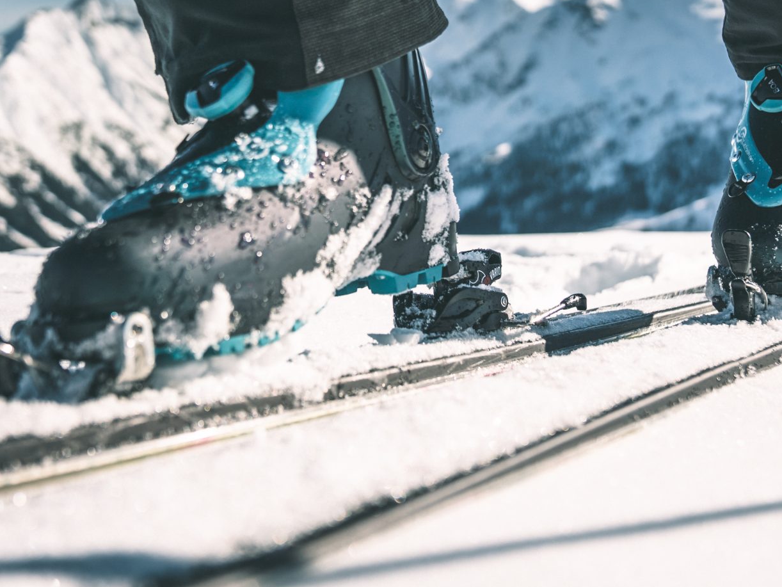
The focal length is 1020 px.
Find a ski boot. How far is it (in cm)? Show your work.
Pixel: (251, 229)
Endpoints: (20, 352), (434, 130)
Apparent span = √((434 - 20)² + (352 - 130)²) = 470 px
Physical span ≈ 24.5 cm
Depth = focal length × physical span / apparent span = 1020 × 24.5 / 470 = 53.2 cm
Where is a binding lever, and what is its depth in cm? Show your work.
Pixel: (458, 299)
Endpoints: (394, 324), (499, 280)
Apparent span = √((499 - 394)² + (324 - 280)²) = 114 px
Physical span ≈ 7.8 cm
Depth = focal length × physical span / apparent span = 1020 × 7.8 / 114 = 69.8 cm
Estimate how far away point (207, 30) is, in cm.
56.6
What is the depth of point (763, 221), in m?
0.759
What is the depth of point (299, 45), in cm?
55.8
